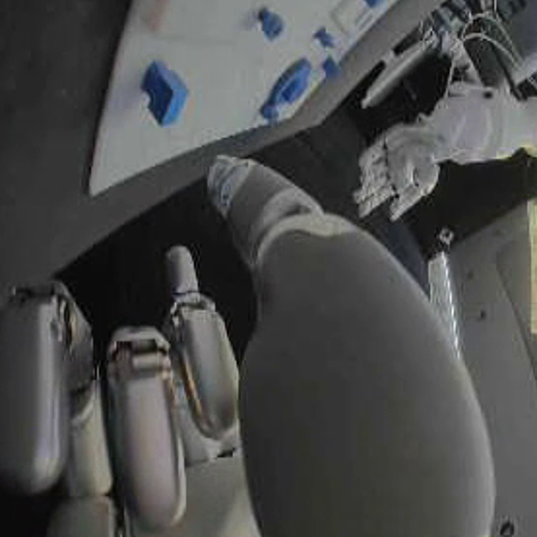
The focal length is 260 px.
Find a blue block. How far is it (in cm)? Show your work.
Pixel: (167, 94)
Endpoints: (152, 114), (173, 72)
Size in pixels = √((173 − 152)² + (114 − 72)²) = 47 px
Physical size ≈ 2.2 cm
Distance from the camera = focal length × physical size ÷ size in pixels = 260 × 2.2 ÷ 47 = 12.2 cm
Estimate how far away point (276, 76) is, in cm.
25.4
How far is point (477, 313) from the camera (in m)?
1.814
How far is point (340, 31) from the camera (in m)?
0.248
